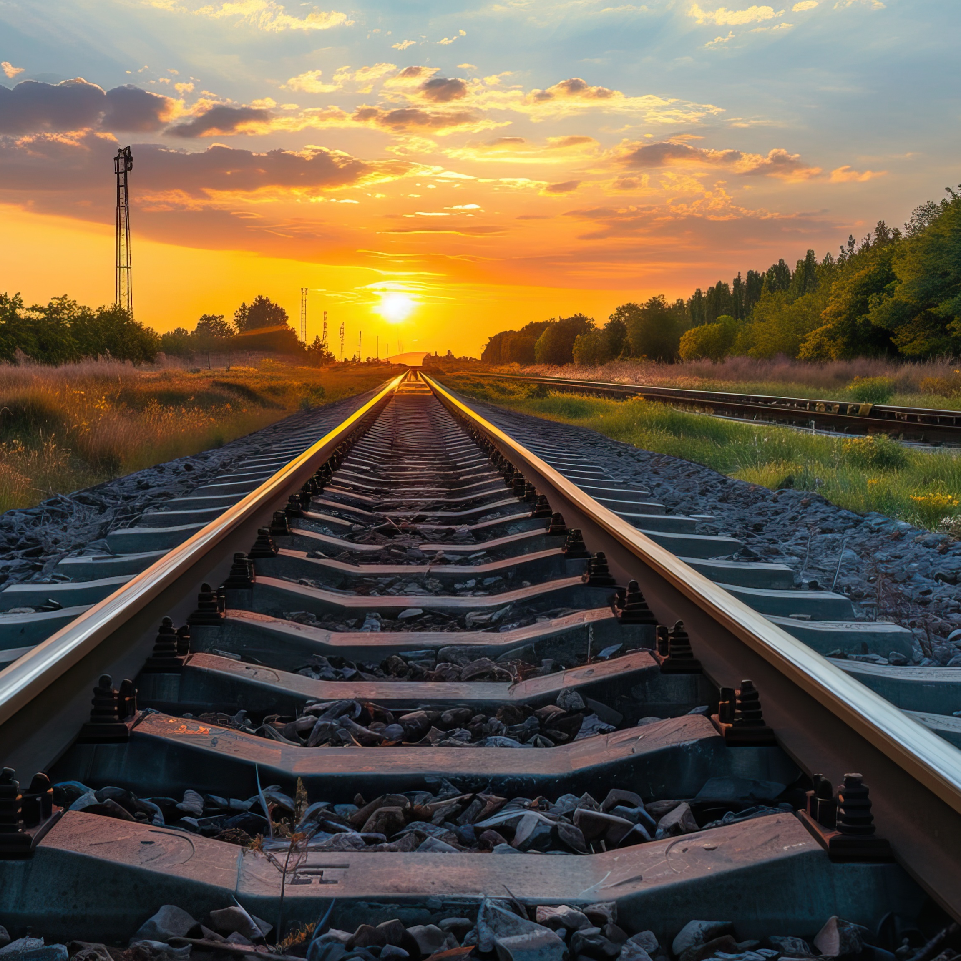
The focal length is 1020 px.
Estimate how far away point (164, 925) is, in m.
1.812
